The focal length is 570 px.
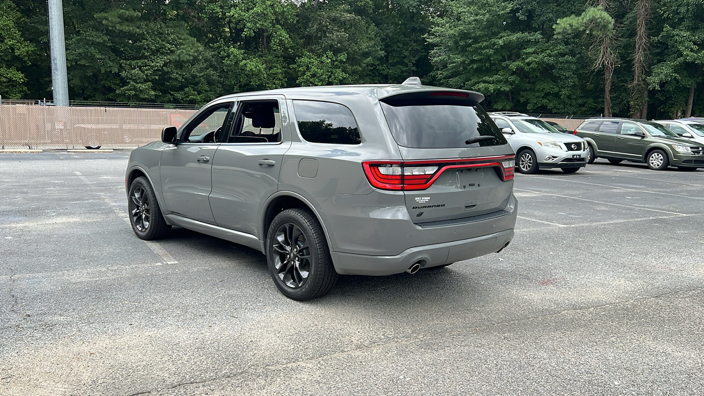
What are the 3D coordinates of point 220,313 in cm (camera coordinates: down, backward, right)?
(88, -430, -100)

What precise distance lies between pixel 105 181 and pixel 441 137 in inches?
403

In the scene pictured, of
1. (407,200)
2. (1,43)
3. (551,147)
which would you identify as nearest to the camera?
(407,200)

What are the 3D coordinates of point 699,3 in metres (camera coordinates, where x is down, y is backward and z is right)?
(-12.69, -36.94, 22.64)

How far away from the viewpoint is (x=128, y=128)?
25.6 meters

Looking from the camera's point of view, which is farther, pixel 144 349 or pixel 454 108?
pixel 454 108

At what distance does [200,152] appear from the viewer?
564 centimetres

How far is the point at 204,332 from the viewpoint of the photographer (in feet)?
12.9

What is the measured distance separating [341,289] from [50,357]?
7.54 feet

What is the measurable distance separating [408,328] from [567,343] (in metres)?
1.09

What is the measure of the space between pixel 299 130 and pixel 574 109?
46702 millimetres

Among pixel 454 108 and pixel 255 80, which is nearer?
pixel 454 108

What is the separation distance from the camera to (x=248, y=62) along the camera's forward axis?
156 ft

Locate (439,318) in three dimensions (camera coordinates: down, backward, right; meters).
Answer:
(0.92, -4.32, 0.67)

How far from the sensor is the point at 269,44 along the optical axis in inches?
2004

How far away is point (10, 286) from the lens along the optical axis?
4.80m

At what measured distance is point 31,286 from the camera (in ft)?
15.8

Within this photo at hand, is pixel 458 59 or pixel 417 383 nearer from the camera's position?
pixel 417 383

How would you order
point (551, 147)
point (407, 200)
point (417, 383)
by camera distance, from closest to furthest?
point (417, 383) < point (407, 200) < point (551, 147)

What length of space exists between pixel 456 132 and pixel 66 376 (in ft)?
10.4

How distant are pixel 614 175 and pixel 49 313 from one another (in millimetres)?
15769

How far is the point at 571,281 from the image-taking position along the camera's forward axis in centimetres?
536

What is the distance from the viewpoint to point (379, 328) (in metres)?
4.09
